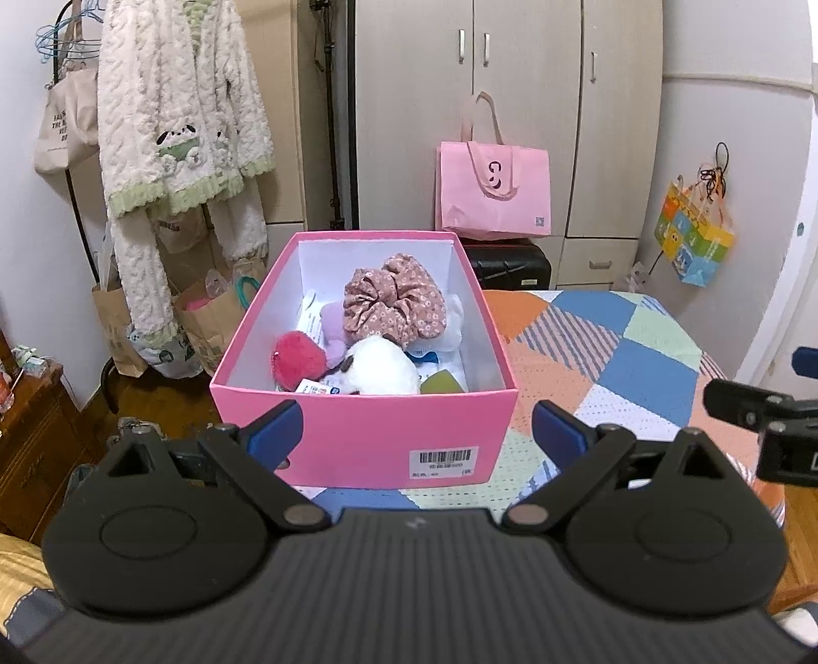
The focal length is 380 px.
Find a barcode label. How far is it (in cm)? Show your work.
Position in the image: (445, 457)
Edge pixels: (408, 466), (476, 462)
Apparent size = sqrt((476 - 408)**2 + (466 - 462)**2) = 68 px
Actual size ~ 5.0 cm
Depth = focal length * actual size / apparent size = 380 * 5.0 / 68 = 27.9 cm
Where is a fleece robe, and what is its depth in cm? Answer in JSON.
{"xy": [174, 133], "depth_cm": 63.9}
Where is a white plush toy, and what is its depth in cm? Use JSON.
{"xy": [381, 370], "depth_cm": 31.2}
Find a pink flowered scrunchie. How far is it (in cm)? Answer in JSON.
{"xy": [394, 301], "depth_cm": 37.5}
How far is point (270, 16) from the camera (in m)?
0.830
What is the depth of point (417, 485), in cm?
28.4
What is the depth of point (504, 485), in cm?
28.9
